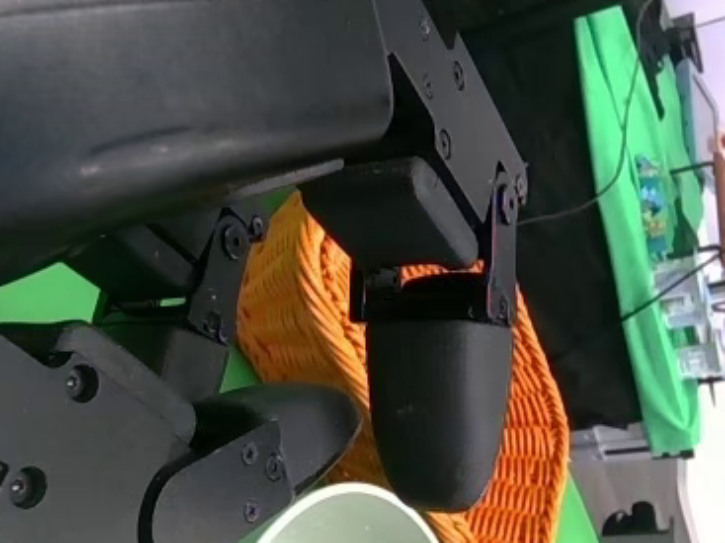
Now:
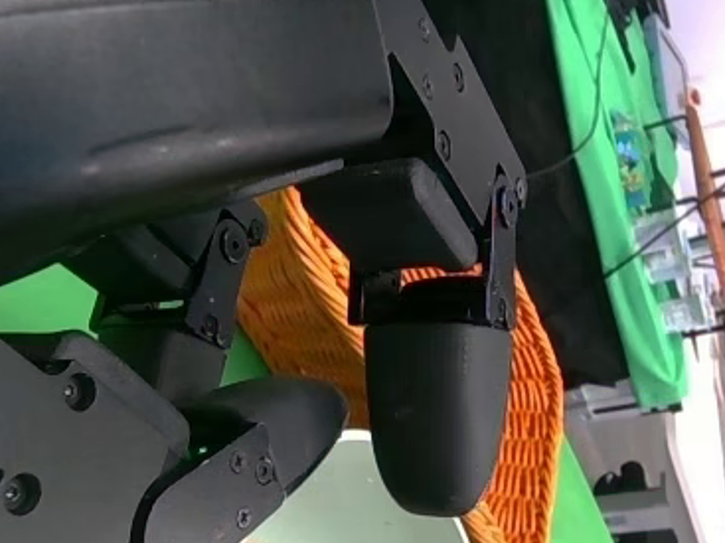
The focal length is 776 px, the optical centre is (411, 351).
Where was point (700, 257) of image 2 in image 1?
[719, 303]
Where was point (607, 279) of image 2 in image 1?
[624, 322]
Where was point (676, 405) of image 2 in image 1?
[688, 452]
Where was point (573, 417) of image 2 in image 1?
[584, 457]
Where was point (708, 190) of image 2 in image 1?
out of view
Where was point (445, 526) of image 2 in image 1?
out of view
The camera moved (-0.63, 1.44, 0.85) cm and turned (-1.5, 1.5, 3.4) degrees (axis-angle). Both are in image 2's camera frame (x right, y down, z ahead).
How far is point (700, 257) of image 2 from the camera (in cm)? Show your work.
Match in image 1: (719, 303)
Lens distortion: small
With the camera's turn undone = (719, 303) rotated by (1.5, -1.5, -3.4) degrees = (692, 266)
Disparity in y = 266 - 257 = 9 px, too small to triangulate
Estimated depth ≈ 114.1 cm
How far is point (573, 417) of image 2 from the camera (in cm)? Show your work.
Match in image 1: (584, 457)
Lens distortion: small
With the camera's turn undone = (584, 457) rotated by (1.5, -1.5, -3.4) degrees = (568, 426)
Disparity in y = 426 - 417 = 9 px, too small to triangulate
Estimated depth ≈ 119.6 cm
